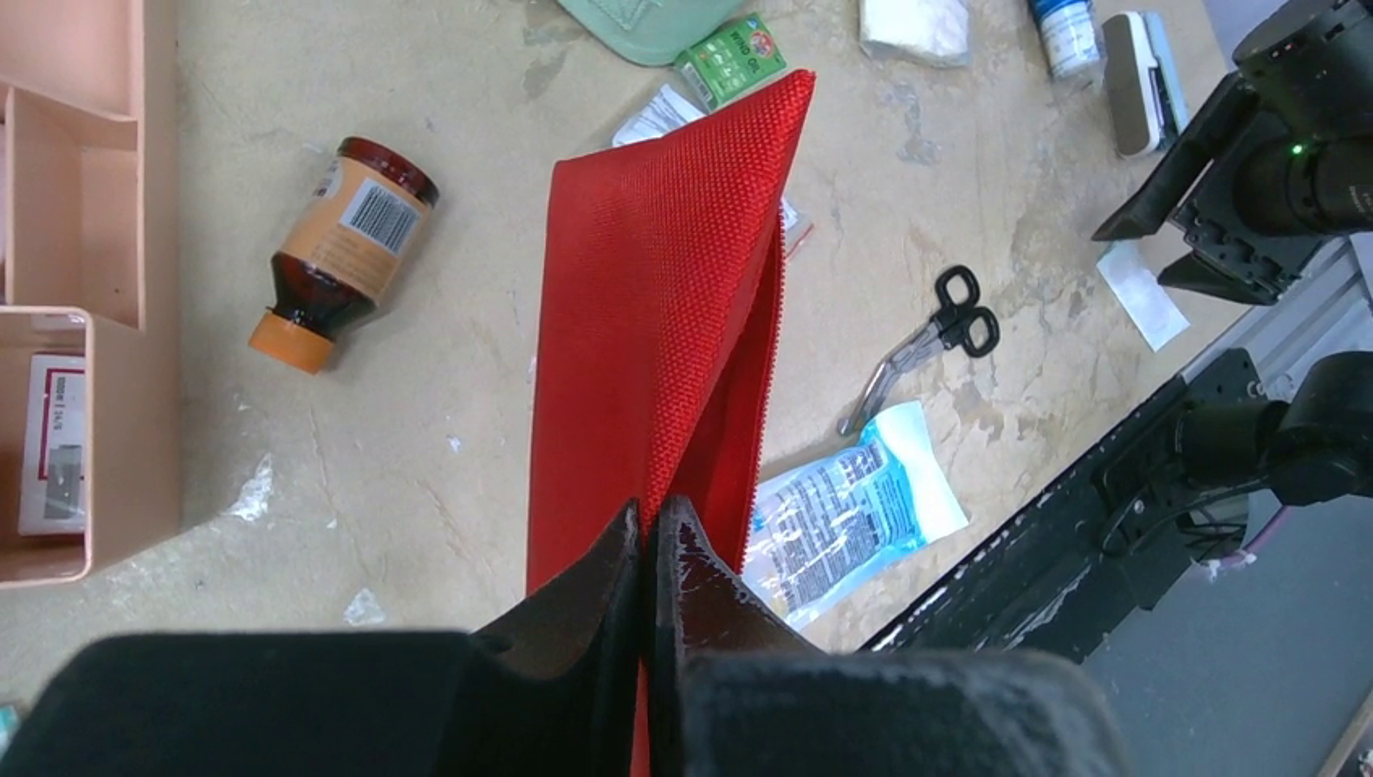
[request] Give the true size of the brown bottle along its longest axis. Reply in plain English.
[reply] Looks like 9.7 cm.
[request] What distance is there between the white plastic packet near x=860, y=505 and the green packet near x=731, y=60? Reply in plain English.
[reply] Just about 25.9 cm.
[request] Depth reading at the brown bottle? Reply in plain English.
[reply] Close to 28.0 cm.
